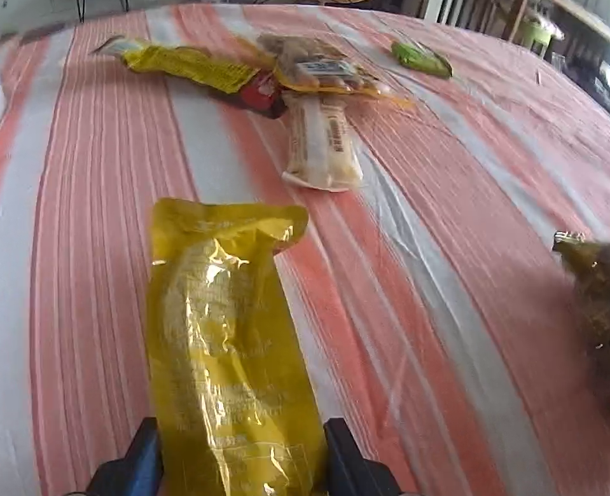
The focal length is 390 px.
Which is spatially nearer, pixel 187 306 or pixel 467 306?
pixel 187 306

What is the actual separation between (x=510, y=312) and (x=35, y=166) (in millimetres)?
270

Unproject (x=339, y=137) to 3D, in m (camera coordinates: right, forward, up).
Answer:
(0.020, 0.209, 0.061)

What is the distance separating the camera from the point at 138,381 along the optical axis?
123 mm

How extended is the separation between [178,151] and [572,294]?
0.240m

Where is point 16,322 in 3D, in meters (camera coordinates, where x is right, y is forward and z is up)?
(-0.118, 0.127, -0.026)

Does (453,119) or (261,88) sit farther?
(453,119)

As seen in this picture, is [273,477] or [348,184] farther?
[348,184]

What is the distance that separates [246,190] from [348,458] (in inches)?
5.44

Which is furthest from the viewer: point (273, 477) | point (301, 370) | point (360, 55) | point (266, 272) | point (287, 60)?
point (360, 55)

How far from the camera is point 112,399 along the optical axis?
11.6 cm

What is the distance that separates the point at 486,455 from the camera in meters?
0.125

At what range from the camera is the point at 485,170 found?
252mm

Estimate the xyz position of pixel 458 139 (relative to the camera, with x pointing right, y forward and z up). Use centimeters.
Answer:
(11.5, 27.1, 8.4)

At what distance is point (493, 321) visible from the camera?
16.7cm

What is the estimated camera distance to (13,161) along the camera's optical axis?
192mm

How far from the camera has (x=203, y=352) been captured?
11.2 centimetres

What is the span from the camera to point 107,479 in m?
0.071

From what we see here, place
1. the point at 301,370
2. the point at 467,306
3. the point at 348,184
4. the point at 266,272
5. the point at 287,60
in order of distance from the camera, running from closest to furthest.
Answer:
the point at 301,370
the point at 266,272
the point at 467,306
the point at 348,184
the point at 287,60

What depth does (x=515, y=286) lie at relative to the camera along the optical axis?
0.608 feet

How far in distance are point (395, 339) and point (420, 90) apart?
0.249 meters

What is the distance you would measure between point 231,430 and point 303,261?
8.5 centimetres

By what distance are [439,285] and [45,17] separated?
2.704 meters
